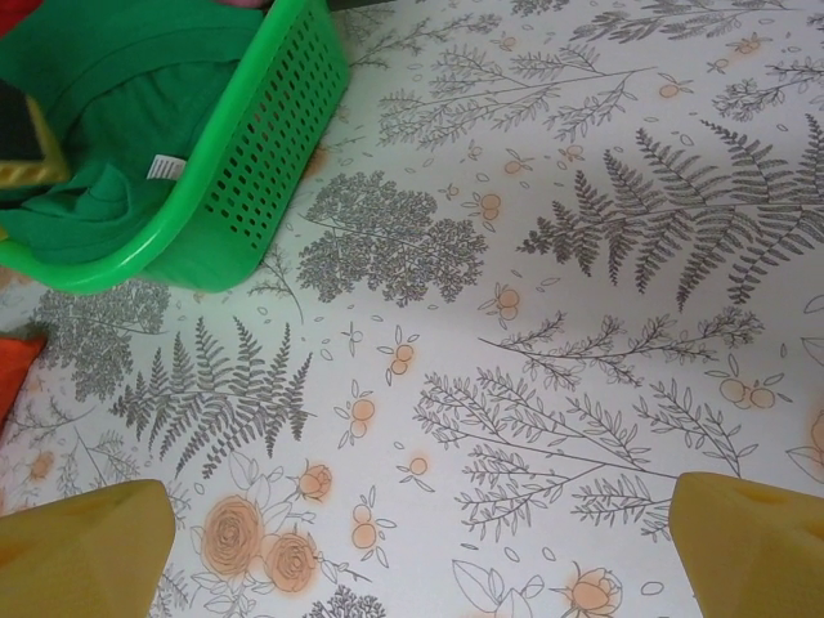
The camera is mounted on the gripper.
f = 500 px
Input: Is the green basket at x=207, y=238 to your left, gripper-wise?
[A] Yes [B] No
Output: [A] Yes
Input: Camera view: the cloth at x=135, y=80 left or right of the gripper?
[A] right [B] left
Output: [B] left
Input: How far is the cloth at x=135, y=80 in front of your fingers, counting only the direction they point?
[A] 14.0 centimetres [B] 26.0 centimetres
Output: [B] 26.0 centimetres
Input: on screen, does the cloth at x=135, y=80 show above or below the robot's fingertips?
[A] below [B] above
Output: [B] above
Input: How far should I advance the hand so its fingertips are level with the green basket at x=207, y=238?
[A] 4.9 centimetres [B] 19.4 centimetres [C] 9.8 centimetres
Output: [B] 19.4 centimetres
